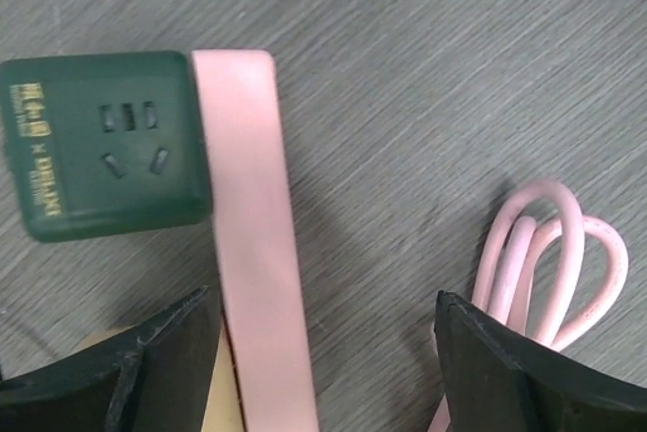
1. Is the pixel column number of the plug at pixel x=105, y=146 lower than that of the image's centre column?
Yes
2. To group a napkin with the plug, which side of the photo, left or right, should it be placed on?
Left
